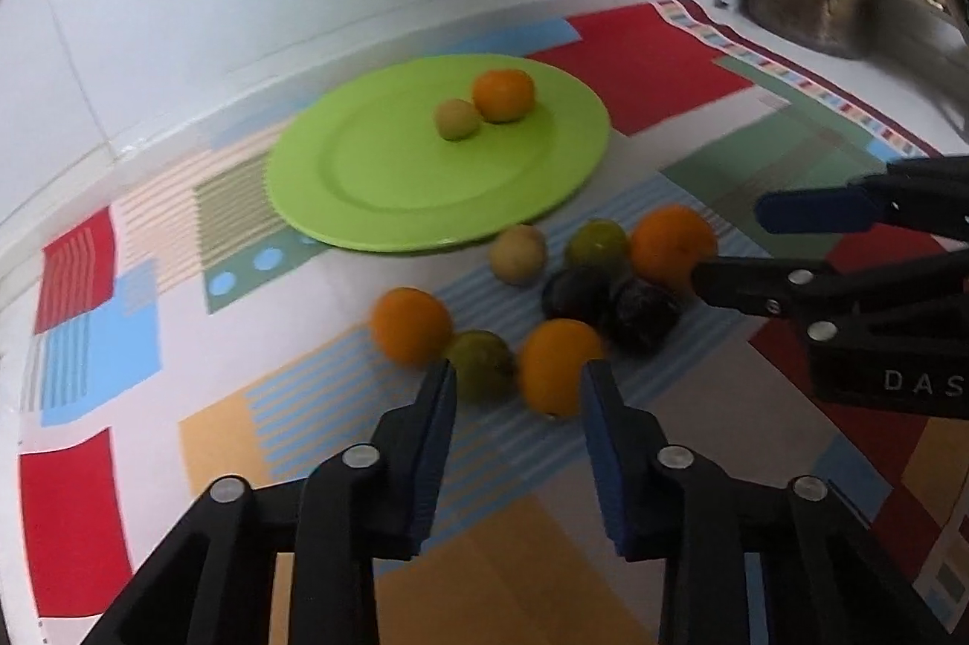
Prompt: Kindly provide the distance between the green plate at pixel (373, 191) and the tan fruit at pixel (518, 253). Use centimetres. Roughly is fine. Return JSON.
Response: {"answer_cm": 11}

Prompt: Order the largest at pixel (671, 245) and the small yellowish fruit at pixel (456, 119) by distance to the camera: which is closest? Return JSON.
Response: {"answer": "largest"}

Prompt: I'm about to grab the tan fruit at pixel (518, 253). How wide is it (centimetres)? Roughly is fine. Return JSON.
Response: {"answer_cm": 3}

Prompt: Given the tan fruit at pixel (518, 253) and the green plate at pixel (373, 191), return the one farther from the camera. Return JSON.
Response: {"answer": "green plate"}

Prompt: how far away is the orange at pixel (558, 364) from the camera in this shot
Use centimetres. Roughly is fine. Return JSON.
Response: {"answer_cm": 15}

